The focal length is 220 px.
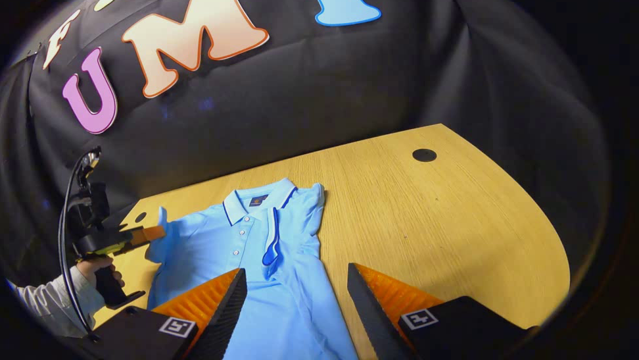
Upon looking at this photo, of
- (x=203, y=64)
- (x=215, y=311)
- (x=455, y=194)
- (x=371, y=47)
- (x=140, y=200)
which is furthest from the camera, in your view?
(x=140, y=200)

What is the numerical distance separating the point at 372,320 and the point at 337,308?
149 millimetres

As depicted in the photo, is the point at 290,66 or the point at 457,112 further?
the point at 457,112

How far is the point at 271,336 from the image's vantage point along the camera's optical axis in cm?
18.7

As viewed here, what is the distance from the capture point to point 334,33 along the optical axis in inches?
14.68

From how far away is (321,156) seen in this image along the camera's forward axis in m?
0.52

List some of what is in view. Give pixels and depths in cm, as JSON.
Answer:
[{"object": "sleeve", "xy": [164, 243], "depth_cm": 30.1}, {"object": "table", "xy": [464, 228], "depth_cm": 25.5}]

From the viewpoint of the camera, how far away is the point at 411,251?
25.6 cm

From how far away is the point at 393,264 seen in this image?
0.25 metres

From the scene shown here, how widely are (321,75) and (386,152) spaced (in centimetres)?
25.1

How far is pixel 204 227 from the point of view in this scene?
38.1cm

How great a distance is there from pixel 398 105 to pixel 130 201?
0.90 meters

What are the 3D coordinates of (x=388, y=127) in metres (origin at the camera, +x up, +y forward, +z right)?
(0.161, 0.540, 0.191)

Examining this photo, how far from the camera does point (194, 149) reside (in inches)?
19.13

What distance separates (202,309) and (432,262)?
10.49 inches

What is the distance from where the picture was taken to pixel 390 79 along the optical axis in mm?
458

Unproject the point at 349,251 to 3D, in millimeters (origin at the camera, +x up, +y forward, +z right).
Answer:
(-114, 283, 45)

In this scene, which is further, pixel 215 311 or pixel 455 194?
pixel 455 194
